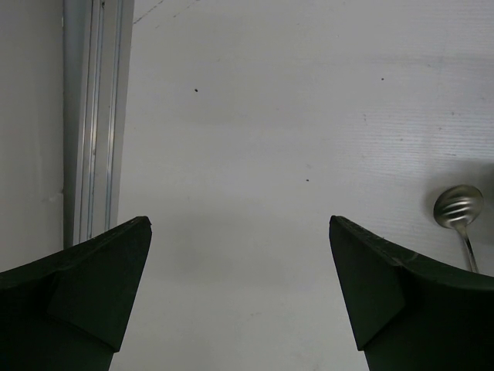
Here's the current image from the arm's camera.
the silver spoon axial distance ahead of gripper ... 94 millimetres
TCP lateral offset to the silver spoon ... 217 millimetres right
